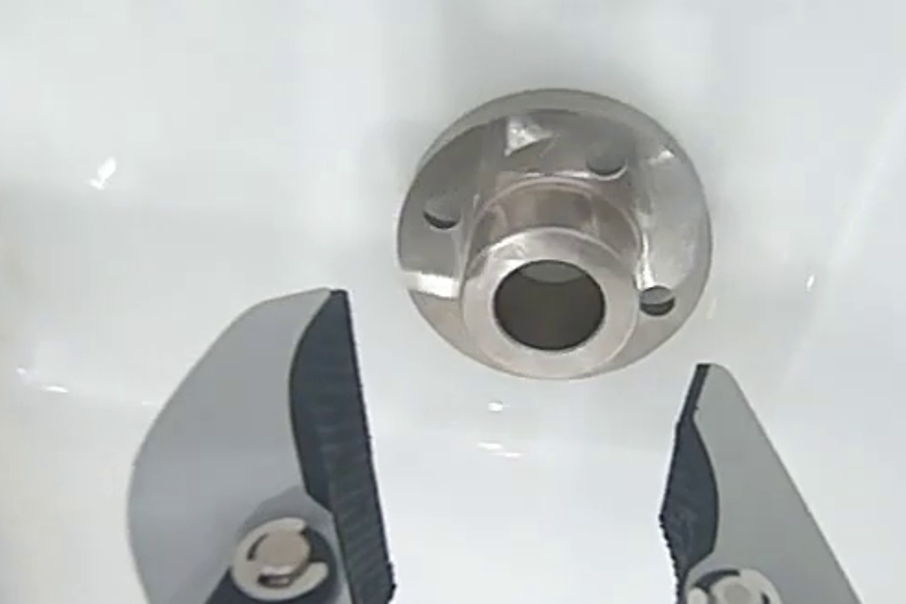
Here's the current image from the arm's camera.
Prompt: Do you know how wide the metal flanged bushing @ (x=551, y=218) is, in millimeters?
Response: 55 millimeters

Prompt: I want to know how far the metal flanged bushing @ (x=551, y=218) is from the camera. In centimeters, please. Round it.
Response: 14 centimeters

